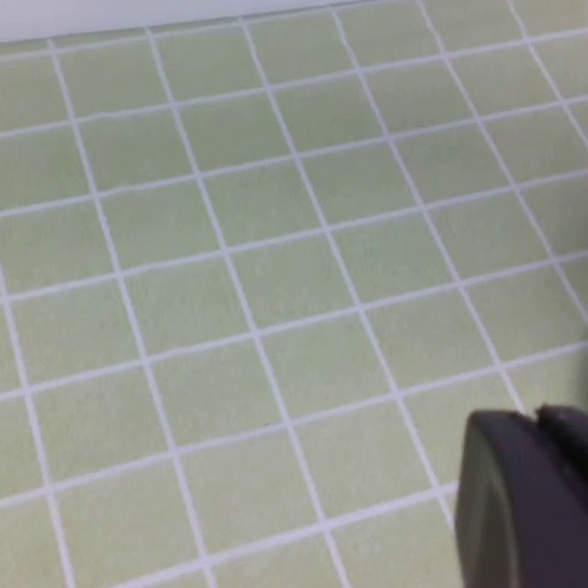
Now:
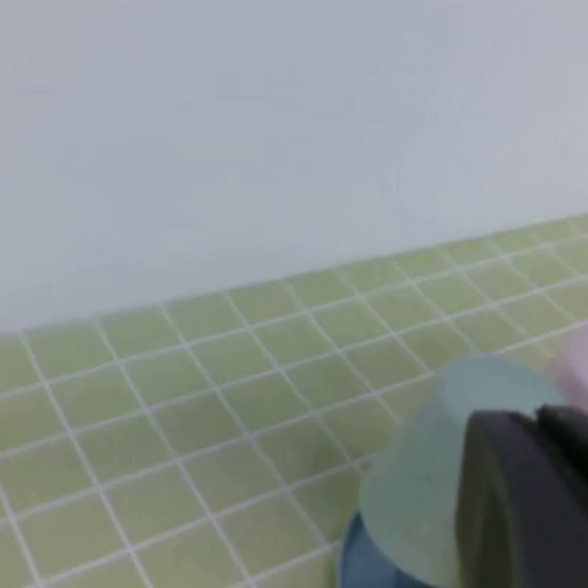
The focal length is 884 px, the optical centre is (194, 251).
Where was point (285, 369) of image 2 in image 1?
[565, 106]
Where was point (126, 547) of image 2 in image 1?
[354, 305]
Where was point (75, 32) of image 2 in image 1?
out of view
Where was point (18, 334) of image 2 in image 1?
[237, 25]
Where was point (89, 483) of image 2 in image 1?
[315, 222]
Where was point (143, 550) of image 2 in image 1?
[374, 312]
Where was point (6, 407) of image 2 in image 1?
[222, 117]
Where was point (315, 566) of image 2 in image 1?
[581, 360]
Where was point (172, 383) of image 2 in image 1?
[421, 108]
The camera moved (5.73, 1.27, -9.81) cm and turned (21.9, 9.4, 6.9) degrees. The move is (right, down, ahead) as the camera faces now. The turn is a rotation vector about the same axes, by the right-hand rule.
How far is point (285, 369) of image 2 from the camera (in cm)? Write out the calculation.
Match in image 1: (565, 106)
Lens distortion: small
Without the rotation = (565, 106) rotated by (-21.9, -9.4, -6.9) degrees = (405, 413)
Disparity in x = 405 - 285 = 120 px
Pixels from centre = 405 - 194 = 211 px
Depth = (focal length · move right - pixels from centre · move ahead) / disparity = (884 · 5.73 - 211 · (-9.81)) / 120 = (5065.32 - (-2069.91)) / 120 = 7135.23 / 120 = 59.5 cm
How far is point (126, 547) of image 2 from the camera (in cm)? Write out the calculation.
Match in image 1: (354, 305)
Lens distortion: small
Without the rotation = (354, 305) rotated by (-21.9, -9.4, -6.9) degrees = (242, 653)
Disparity in x = 242 - 126 = 116 px
Pixels from centre = 242 - 194 = 48 px
Depth = (focal length · move right - pixels from centre · move ahead) / disparity = (884 · 5.73 - 48 · (-9.81)) / 116 = (5065.32 - (-470.88)) / 116 = 5536.2 / 116 = 47.7 cm
